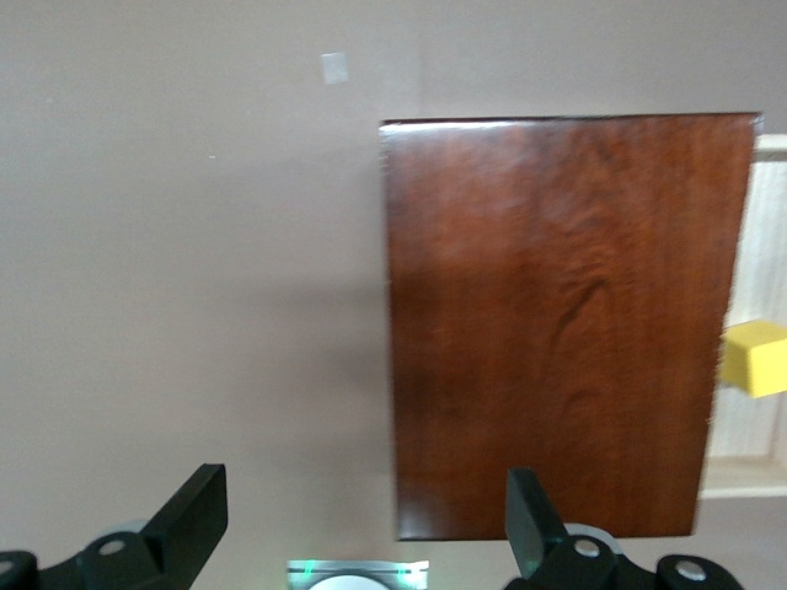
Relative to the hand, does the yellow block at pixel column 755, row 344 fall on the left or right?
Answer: right
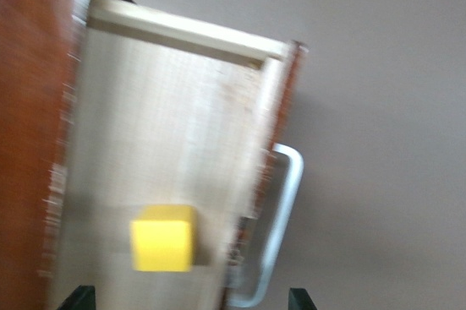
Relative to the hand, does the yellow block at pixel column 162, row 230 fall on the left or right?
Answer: left
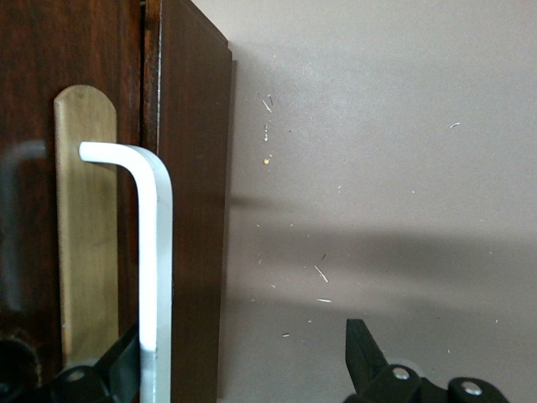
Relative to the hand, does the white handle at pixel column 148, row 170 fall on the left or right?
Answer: left
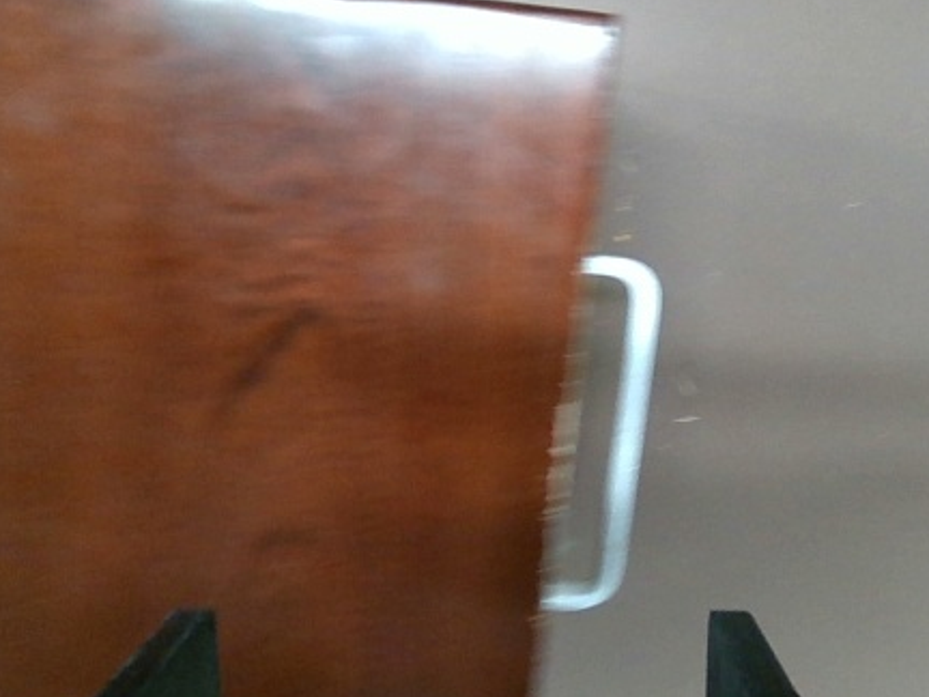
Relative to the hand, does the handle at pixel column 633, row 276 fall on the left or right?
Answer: right
